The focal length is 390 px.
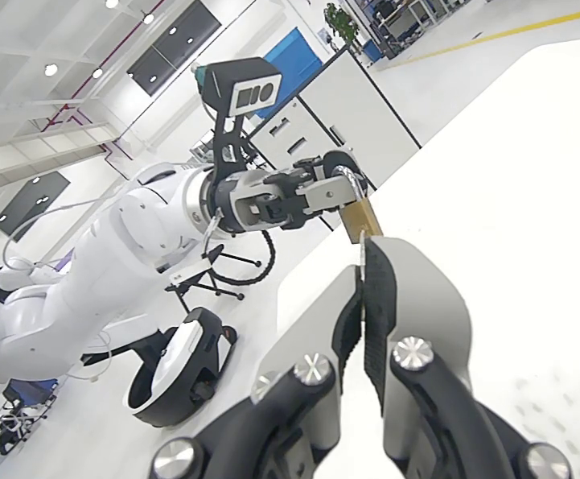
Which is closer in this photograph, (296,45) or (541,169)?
(541,169)

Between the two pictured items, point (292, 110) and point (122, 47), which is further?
point (122, 47)

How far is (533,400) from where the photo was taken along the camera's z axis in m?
0.199

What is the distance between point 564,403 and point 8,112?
286.84 inches

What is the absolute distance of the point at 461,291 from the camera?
1.042ft

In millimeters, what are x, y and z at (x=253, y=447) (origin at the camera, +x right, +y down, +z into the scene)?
(-6, 38, 70)

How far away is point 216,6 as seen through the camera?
6.486 meters

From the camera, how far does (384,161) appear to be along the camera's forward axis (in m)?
2.410

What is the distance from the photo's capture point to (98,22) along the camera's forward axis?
20.224ft

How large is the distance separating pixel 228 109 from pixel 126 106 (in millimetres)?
7247

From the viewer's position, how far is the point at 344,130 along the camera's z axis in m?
2.356

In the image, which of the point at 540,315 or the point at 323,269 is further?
the point at 323,269

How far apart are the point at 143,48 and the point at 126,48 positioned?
0.260 metres

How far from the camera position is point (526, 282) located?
265 millimetres

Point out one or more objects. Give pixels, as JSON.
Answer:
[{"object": "padlock", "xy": [359, 216]}]

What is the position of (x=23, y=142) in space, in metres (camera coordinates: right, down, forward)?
(-4.134, -1.532, 6.464)

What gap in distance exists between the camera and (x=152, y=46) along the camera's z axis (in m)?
6.611

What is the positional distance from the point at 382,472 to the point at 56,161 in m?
7.521
